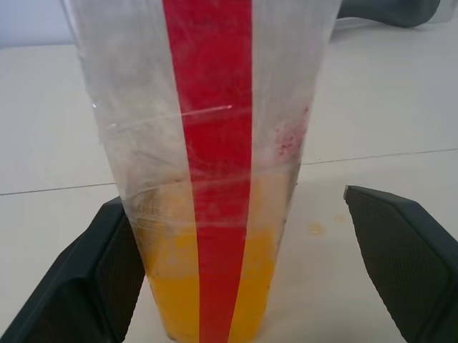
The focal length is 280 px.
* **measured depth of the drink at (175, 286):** 7 centimetres.
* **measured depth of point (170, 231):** 6 centimetres.
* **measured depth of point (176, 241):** 7 centimetres.
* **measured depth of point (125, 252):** 7 centimetres.
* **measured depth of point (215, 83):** 5 centimetres.
